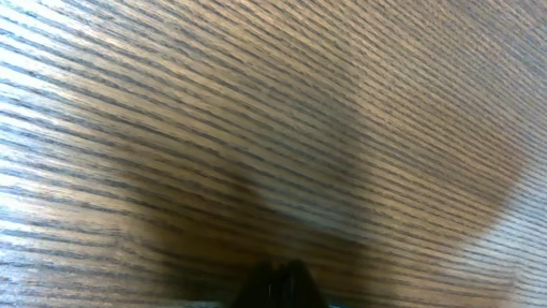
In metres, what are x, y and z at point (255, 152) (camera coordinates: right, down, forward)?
(-0.005, 0.000, 0.090)

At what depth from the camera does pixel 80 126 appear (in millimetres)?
74

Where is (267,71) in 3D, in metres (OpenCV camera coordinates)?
(-0.001, -0.021, 0.087)

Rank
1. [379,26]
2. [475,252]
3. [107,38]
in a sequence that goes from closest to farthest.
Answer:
[107,38] → [379,26] → [475,252]

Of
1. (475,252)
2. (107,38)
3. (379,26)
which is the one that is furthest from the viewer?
(475,252)

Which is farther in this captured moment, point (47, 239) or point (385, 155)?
point (385, 155)

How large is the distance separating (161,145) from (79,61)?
0.024 metres

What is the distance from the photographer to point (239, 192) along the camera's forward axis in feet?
0.298

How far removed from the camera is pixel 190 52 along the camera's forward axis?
0.260 feet

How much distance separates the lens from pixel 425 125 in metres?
0.112

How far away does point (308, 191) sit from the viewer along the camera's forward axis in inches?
3.90

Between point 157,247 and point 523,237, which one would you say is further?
point 523,237

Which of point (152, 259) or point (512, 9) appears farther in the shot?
point (512, 9)

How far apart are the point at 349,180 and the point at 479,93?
5.9 cm

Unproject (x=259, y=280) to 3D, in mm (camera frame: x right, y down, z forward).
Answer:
(-3, 29, 79)

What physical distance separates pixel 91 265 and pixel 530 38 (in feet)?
0.519

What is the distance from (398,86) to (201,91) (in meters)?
0.060

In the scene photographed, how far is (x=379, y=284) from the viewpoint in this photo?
4.66 inches

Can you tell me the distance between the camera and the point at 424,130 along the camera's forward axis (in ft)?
0.368

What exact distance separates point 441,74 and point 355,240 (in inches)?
2.37

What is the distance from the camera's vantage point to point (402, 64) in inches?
4.08

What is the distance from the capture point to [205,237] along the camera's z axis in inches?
3.53

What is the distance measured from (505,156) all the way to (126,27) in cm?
13.7
